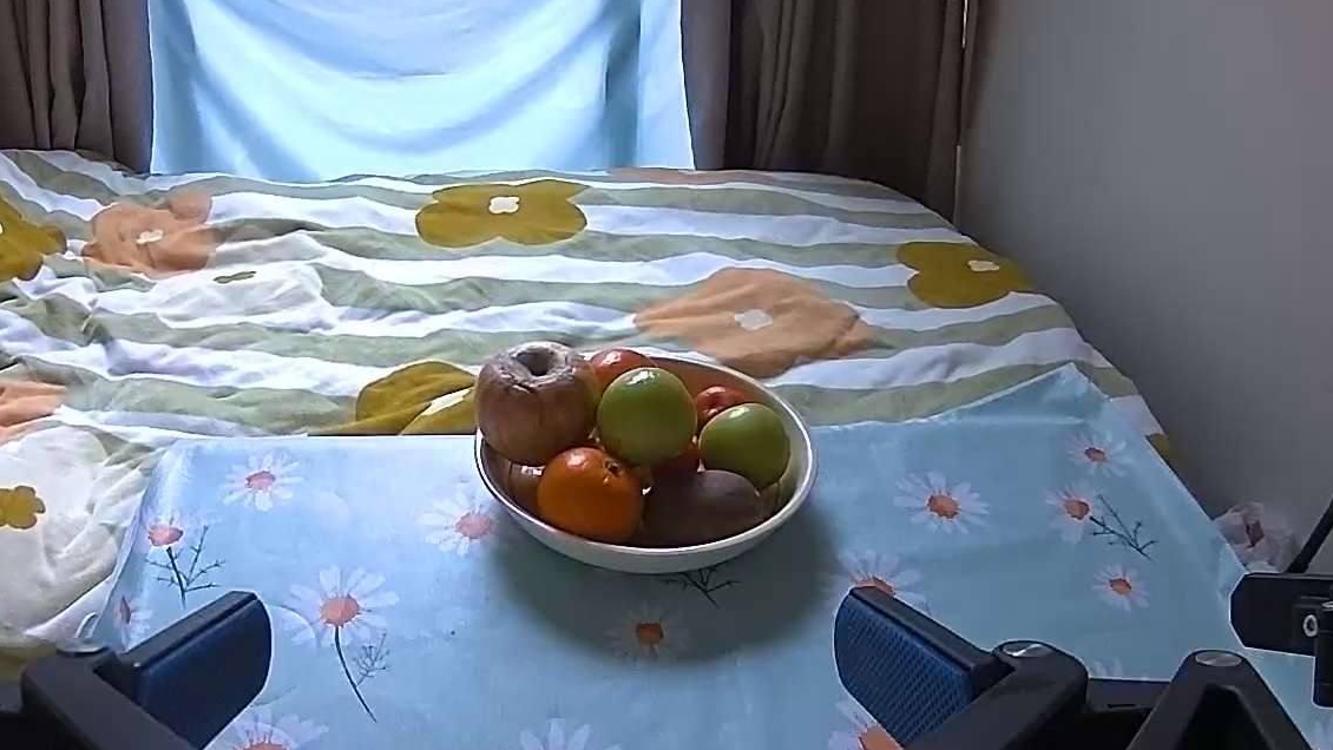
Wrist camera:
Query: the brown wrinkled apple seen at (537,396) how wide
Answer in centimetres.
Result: 6.7 cm
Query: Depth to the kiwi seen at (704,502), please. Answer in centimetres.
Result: 46.0 cm
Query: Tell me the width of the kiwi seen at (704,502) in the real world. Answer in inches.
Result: 1.5 in
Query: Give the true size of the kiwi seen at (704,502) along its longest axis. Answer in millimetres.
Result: 63 mm
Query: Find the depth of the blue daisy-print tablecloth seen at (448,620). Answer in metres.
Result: 0.441 m
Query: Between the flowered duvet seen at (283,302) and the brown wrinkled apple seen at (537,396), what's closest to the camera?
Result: the brown wrinkled apple
